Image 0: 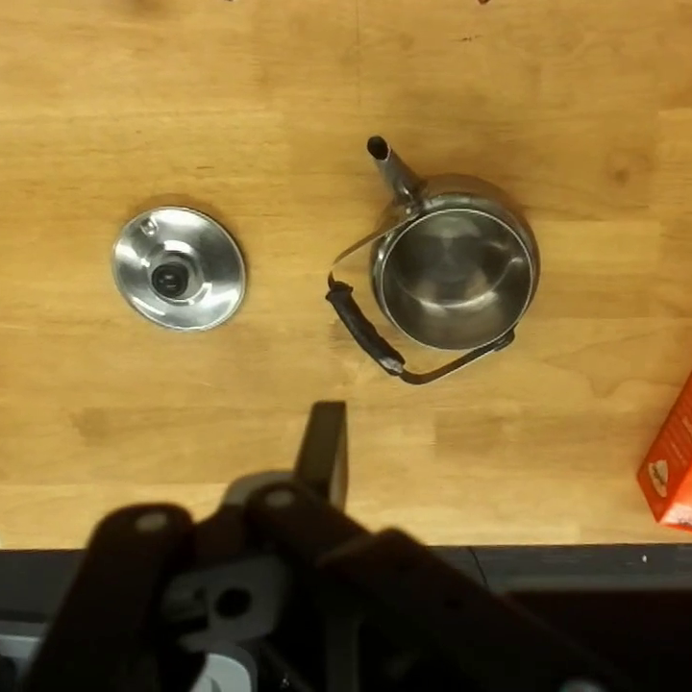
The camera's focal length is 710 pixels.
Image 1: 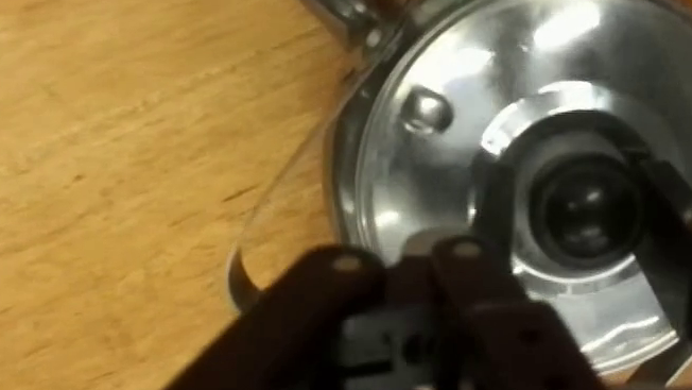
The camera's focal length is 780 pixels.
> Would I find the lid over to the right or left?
right
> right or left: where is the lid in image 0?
left
